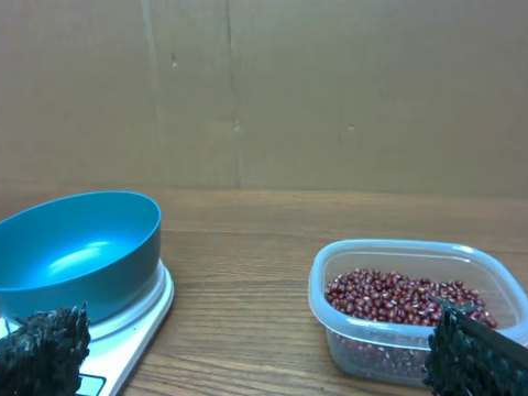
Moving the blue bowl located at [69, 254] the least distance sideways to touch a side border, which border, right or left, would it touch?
left
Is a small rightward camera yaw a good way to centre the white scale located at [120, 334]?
no
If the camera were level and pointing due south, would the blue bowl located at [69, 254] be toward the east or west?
east
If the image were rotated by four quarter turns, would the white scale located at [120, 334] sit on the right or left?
left
